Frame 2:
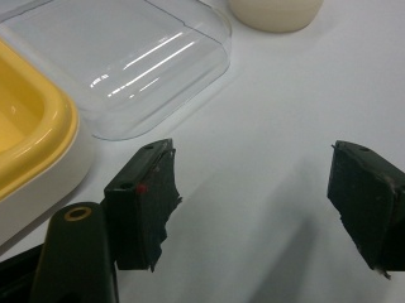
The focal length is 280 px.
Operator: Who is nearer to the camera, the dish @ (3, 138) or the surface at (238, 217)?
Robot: The surface at (238, 217)
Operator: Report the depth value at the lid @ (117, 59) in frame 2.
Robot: About 0.165 m
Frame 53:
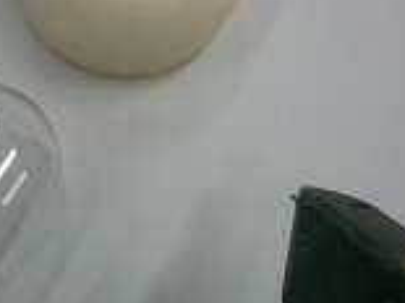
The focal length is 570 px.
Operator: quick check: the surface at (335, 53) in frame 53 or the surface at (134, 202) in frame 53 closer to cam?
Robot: The surface at (134, 202) in frame 53
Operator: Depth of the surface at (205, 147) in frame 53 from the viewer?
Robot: About 0.166 m
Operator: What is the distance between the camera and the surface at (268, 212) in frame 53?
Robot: About 0.159 m
